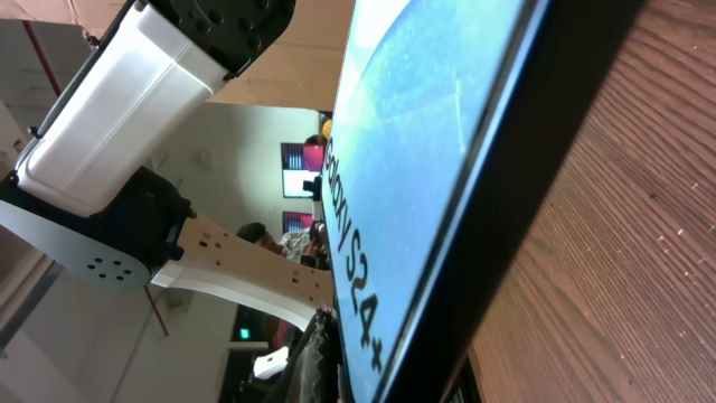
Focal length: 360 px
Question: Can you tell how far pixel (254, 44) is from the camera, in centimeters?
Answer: ~18.4 centimeters

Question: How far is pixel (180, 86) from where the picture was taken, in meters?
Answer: ~0.201 meters

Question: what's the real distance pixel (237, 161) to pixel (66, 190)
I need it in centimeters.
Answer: ~372.5 centimeters

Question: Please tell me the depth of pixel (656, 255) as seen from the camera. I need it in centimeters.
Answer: ~18.5 centimeters

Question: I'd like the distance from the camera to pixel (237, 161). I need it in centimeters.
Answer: ~381.2 centimeters

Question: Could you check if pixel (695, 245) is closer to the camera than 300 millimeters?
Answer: yes

